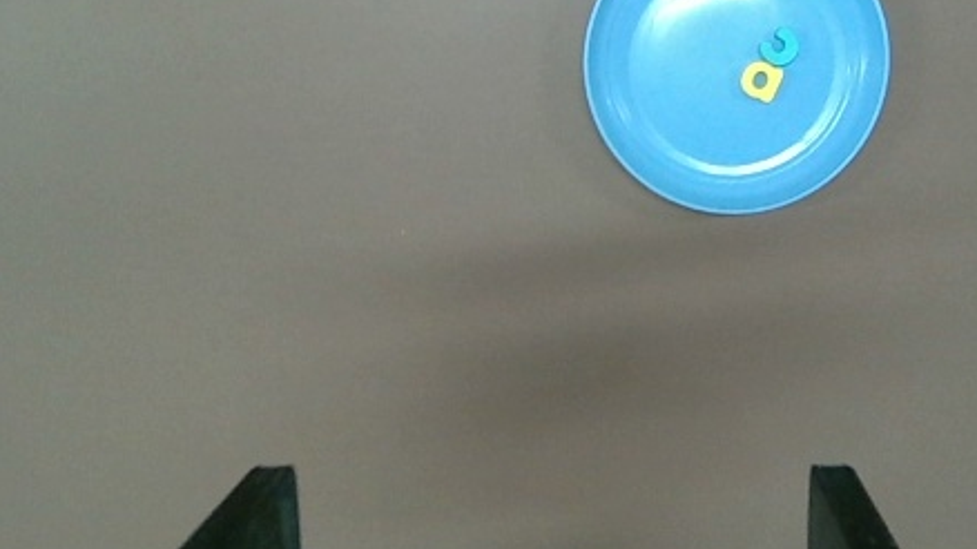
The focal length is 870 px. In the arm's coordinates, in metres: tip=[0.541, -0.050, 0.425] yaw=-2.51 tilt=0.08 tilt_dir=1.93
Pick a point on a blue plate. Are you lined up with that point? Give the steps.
Blue plate: at (734, 41)
Going straight down, the gripper lands at: (609, 147)
Gap right in the image ≈ 0.085 m
Gap up in the image ≈ 0.069 m
Image right, in the arm's axes = (cos(yaw), sin(yaw)) = (cos(-2.51), sin(-2.51)) = (-0.807, -0.590)
Image up, in the arm's axes = (-sin(yaw), cos(yaw)) = (0.590, -0.807)
Move = gap right × image right + gap up × image up = 0.085 × (-0.807, -0.590) + 0.069 × (0.590, -0.807) = (-0.028, -0.106) m
Target = tip + move = (0.541, -0.050) + (-0.028, -0.106) = (0.513, -0.156) m
Length of the move = √((-0.028)² + (-0.106)²) = 0.110 m
Lined up (within 0.02 m)? 0.110 ≥ 0.02, so no
